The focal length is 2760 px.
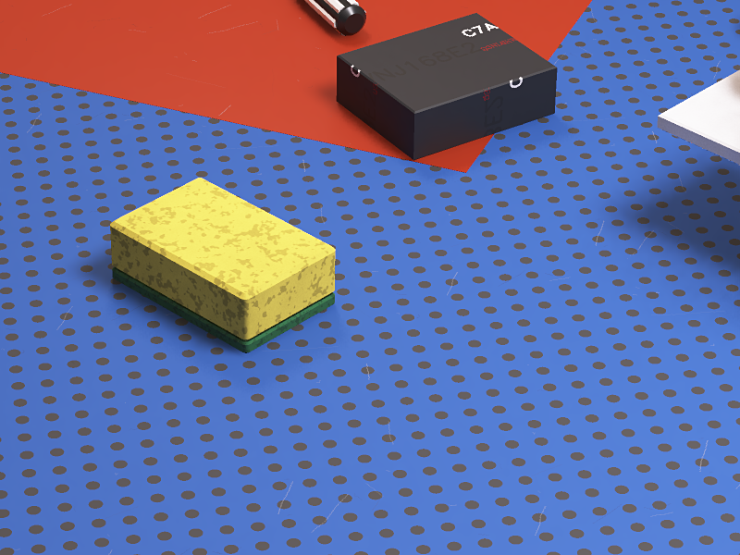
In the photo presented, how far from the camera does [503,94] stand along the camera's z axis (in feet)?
4.51

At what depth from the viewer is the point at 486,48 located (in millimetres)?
1402

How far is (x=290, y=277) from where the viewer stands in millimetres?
1222

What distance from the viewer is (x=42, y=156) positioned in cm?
136.2

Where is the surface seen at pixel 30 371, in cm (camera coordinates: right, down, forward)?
(-14.9, 4.1, 120.8)

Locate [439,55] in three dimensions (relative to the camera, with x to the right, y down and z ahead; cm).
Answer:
(3.5, -11.2, 139.5)

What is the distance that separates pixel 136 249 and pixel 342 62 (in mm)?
197

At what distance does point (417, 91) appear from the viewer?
136.4 centimetres

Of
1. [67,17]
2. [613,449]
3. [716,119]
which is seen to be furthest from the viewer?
[67,17]

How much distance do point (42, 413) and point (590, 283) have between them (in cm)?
26.4

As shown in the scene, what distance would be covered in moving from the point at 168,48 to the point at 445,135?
177 mm

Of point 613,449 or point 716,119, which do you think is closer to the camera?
point 613,449

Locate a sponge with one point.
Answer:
[223, 264]

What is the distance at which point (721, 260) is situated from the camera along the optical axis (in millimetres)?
1290

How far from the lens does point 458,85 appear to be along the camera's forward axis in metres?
1.37

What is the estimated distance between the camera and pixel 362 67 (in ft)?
4.54

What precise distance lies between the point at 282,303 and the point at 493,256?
11.9 cm

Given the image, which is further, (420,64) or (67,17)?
(67,17)
